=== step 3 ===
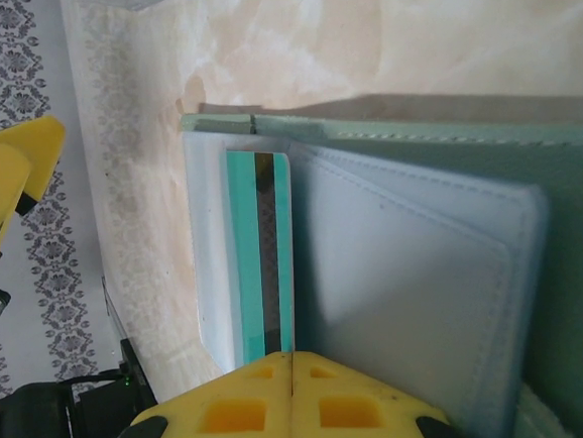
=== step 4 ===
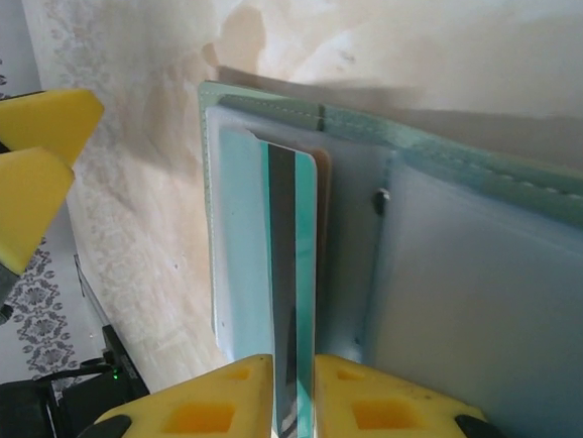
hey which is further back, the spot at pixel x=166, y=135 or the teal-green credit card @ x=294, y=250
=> the spot at pixel x=166, y=135
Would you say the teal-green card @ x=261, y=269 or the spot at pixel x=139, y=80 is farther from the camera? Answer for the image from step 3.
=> the spot at pixel x=139, y=80
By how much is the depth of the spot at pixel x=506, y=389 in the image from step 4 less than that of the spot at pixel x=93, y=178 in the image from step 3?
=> 50.4 cm
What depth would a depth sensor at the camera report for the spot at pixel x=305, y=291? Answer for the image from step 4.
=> 9.4 cm
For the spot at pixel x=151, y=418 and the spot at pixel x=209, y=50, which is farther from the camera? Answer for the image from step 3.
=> the spot at pixel x=209, y=50
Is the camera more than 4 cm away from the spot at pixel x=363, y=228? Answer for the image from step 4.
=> yes
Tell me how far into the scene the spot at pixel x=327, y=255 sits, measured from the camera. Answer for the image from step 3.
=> 9.5 cm
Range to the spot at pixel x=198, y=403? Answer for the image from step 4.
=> 7.0 cm
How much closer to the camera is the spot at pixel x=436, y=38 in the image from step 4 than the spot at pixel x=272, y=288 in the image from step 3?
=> 3.5 cm
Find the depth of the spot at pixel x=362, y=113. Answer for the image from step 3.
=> 8.5 cm
